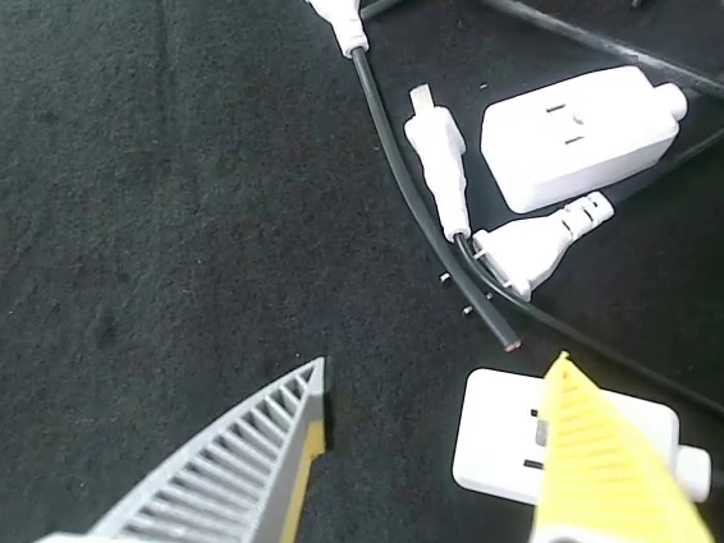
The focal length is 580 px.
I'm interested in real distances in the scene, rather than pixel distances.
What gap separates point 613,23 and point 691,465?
0.141 m

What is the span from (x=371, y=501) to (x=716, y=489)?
85 mm

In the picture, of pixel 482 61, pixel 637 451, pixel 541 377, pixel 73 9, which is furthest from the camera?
pixel 73 9

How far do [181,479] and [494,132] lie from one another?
124 mm

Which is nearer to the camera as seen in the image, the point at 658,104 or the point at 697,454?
the point at 697,454

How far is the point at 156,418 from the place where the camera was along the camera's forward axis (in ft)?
0.577

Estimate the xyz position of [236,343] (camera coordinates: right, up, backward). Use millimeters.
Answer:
(-39, -22, -179)

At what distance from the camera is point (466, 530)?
147 mm

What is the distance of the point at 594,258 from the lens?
16.4 centimetres

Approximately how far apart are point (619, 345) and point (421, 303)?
0.181 ft

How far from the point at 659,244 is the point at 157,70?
0.189 meters

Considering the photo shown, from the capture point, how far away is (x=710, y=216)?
16.1 centimetres

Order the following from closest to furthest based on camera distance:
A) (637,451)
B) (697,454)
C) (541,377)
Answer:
(637,451) → (697,454) → (541,377)

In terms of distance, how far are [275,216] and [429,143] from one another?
5.7 cm

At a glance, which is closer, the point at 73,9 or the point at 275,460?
the point at 275,460

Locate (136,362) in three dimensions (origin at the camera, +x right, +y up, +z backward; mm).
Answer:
(-71, -29, -184)

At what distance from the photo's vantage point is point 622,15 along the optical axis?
191 millimetres

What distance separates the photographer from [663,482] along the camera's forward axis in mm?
83

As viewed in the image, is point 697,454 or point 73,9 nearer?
point 697,454

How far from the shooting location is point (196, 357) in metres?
0.180

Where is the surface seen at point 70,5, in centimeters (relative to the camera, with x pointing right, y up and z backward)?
(-12.5, 11.5, -25.4)

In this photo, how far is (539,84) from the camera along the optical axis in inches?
7.43

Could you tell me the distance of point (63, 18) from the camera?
25.2cm
